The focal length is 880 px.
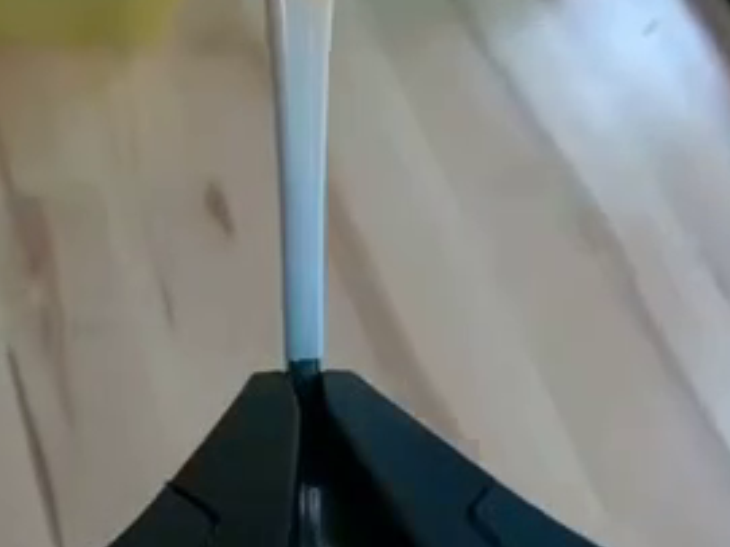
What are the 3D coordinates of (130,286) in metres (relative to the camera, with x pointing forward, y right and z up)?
(0.291, -0.080, -0.005)

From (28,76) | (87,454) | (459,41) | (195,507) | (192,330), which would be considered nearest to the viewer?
(195,507)

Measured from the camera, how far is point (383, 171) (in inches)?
13.53

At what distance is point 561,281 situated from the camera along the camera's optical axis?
345mm

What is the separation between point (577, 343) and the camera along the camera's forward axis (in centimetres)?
33.5

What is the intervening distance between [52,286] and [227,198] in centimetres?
7.2

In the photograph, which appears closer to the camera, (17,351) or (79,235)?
(17,351)

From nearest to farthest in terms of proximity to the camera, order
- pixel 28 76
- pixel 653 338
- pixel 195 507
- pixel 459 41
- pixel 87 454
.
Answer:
pixel 195 507 → pixel 87 454 → pixel 28 76 → pixel 653 338 → pixel 459 41

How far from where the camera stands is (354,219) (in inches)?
12.97

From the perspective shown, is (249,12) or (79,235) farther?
(249,12)

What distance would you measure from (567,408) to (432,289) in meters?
0.062

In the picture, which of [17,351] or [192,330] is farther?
[192,330]

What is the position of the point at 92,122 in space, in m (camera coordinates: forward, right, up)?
(0.314, -0.101, 0.056)

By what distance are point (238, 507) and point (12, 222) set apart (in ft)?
0.809

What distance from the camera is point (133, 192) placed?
30.7cm

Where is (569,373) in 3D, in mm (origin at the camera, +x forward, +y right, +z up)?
(327, 72, -36)

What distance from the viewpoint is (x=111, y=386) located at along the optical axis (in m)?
0.274

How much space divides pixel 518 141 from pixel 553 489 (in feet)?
0.466

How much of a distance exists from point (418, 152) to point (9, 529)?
20.5 cm

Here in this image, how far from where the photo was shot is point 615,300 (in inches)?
13.69

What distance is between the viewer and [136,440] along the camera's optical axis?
269 mm

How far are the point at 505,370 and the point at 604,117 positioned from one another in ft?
0.436

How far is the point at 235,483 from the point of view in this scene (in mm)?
75
